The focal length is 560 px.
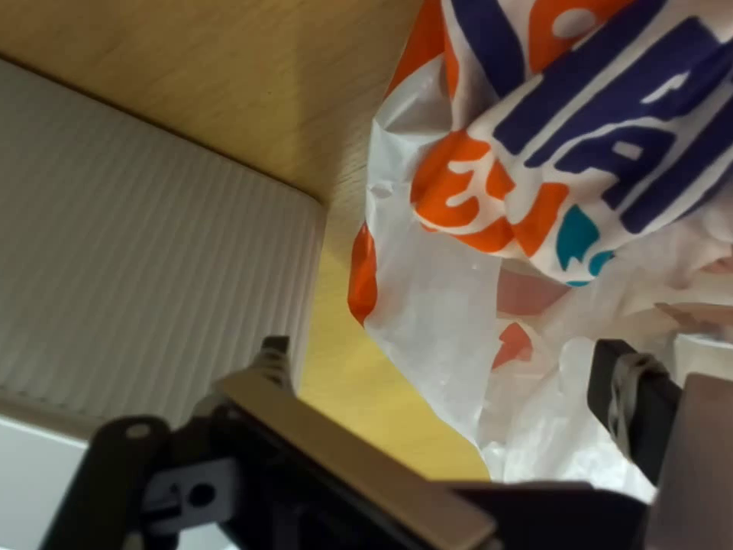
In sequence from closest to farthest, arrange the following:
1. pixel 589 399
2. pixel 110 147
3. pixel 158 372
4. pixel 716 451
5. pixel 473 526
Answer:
1. pixel 473 526
2. pixel 716 451
3. pixel 589 399
4. pixel 158 372
5. pixel 110 147

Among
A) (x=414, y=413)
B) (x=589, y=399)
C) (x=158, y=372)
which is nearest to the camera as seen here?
(x=589, y=399)

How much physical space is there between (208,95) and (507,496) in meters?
0.230

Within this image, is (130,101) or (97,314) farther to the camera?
(130,101)

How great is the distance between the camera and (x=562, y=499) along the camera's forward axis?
93 millimetres

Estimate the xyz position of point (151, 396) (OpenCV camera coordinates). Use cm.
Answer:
(-7.8, 4.4, 19.8)

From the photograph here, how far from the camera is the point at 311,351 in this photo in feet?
1.465

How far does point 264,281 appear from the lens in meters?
0.252

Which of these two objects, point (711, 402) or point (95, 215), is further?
point (95, 215)

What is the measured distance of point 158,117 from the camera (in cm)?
27.6

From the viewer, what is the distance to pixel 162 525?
0.337 feet

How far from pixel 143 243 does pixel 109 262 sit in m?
0.018

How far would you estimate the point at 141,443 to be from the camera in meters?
0.098

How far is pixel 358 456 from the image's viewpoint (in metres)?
0.091

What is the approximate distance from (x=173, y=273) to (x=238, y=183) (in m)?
0.066

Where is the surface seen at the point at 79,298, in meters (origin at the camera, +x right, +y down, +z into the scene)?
(-0.109, 0.009, 0.207)

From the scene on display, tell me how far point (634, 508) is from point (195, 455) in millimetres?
77

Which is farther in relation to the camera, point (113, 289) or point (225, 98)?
point (225, 98)

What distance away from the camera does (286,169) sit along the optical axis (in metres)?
0.294

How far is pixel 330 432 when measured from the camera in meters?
0.098

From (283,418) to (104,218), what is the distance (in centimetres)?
16.8

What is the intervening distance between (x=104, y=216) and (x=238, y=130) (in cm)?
8.1

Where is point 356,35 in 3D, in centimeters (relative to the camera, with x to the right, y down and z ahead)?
(-0.4, -9.8, 23.0)
